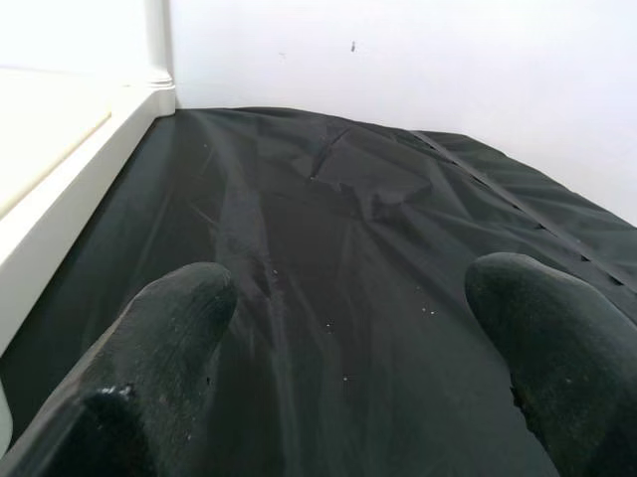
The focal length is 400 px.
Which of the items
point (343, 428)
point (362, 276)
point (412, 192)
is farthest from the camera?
point (412, 192)

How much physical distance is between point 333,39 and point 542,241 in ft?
1.130

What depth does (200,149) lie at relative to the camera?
37.8 cm

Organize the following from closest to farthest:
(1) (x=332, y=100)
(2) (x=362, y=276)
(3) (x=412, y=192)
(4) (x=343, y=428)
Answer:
(4) (x=343, y=428)
(2) (x=362, y=276)
(3) (x=412, y=192)
(1) (x=332, y=100)

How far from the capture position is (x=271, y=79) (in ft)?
1.684

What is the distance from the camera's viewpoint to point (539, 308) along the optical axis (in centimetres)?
7.7

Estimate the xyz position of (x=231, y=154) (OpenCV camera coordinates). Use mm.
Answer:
(-83, -75, 377)

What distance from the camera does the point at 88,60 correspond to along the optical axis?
46.9cm

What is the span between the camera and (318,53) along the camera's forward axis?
504 mm

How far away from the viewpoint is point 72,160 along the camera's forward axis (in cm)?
28.4

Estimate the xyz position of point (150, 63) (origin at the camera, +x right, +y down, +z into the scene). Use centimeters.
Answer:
(-20.0, -20.4, 47.4)

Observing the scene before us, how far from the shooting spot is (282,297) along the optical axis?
223mm

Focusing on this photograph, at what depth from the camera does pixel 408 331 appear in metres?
0.215

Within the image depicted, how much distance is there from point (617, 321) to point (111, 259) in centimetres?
23.6

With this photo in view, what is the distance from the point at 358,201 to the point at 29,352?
0.780ft

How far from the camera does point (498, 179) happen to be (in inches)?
17.51

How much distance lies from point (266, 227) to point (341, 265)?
6.1 cm

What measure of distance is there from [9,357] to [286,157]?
0.270 m

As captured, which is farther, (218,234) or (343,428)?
(218,234)

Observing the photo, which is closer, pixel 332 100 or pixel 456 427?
pixel 456 427

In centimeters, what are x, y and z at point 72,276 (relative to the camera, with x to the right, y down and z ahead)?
(-13.3, 2.3, 21.6)

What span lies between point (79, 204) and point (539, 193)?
0.423 metres

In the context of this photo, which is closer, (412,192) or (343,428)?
(343,428)
